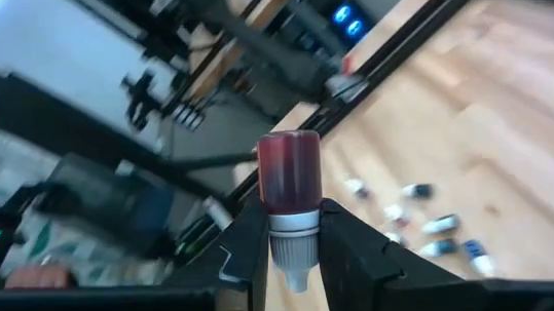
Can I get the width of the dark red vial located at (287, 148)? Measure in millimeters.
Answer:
about 18 millimeters
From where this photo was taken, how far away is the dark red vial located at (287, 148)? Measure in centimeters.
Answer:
about 9.5 centimeters
